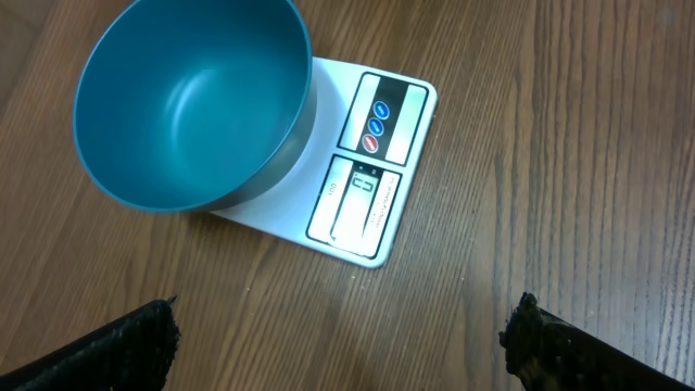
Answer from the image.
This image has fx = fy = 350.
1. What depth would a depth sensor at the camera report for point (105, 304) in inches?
approximately 12.3 inches
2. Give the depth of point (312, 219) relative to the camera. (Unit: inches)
approximately 10.5 inches
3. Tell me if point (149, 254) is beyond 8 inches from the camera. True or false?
true
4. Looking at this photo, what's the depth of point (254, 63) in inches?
approximately 11.2 inches
